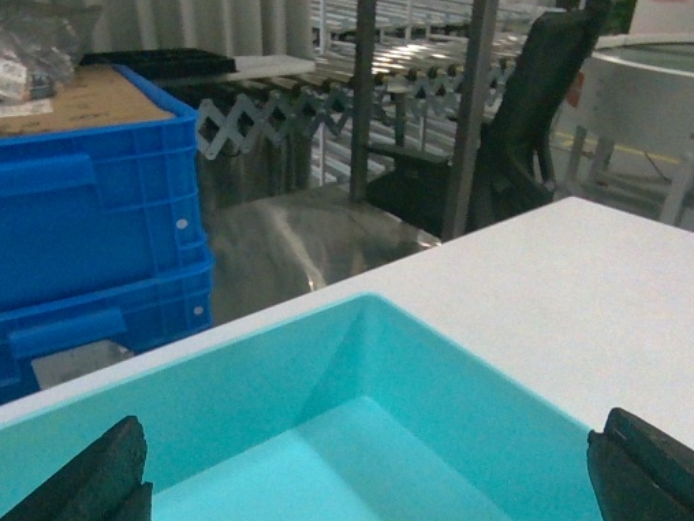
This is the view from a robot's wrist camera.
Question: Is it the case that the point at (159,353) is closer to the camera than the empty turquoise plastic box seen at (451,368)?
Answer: no

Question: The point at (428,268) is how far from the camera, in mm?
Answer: 711 mm

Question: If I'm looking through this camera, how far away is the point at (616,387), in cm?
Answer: 50.6 cm

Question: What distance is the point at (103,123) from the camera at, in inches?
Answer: 22.1 in

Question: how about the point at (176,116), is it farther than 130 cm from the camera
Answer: no

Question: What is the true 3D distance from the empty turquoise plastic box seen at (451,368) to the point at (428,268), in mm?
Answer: 339 mm

